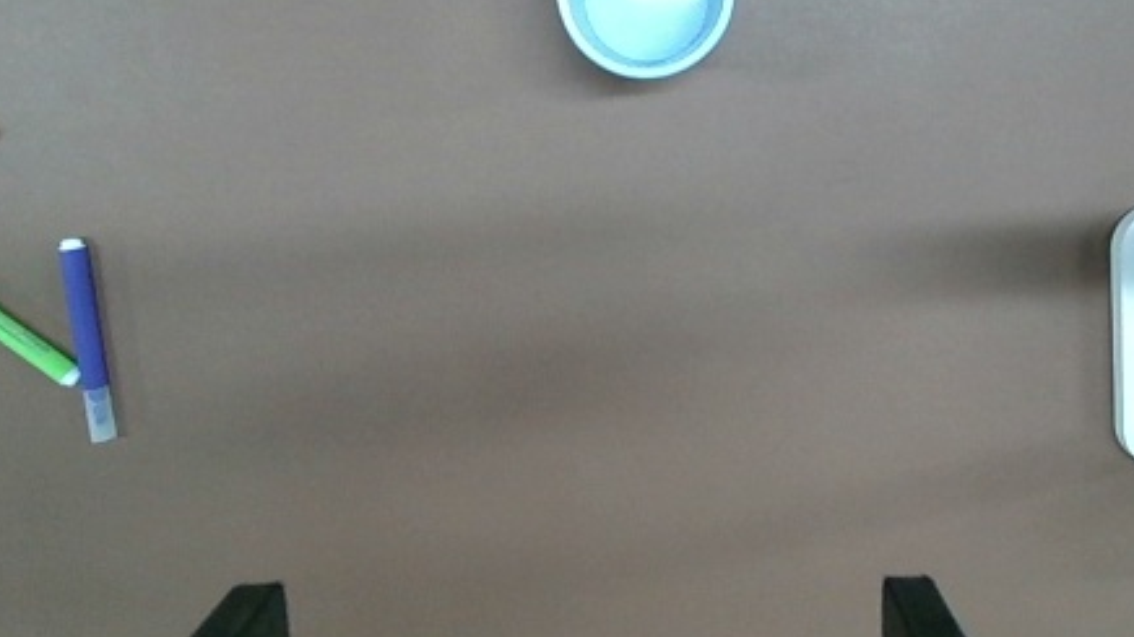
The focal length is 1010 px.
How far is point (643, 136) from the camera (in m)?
0.618
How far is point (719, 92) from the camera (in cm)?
61.3
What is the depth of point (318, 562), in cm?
66.7
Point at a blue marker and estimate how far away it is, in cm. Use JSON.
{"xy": [71, 253], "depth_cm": 62.5}
